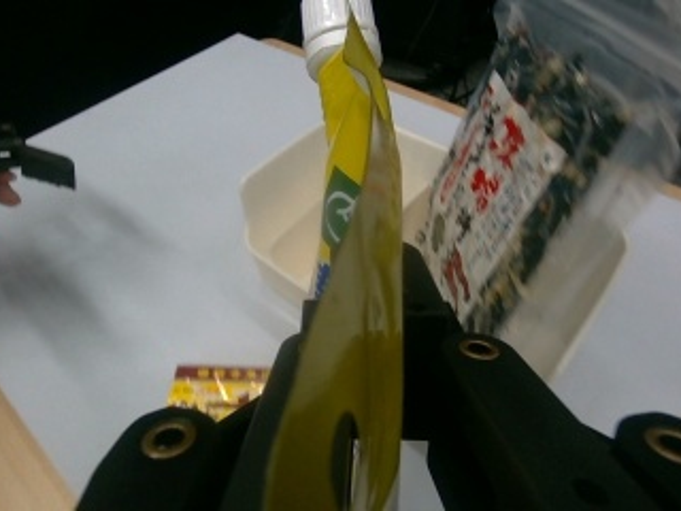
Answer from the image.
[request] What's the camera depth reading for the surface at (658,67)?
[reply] 0.160 metres
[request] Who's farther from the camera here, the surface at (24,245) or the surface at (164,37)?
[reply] the surface at (164,37)
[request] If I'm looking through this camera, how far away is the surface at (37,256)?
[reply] 0.412 metres
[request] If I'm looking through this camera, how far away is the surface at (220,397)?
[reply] 0.295 metres
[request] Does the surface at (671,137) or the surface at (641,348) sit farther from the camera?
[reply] the surface at (641,348)
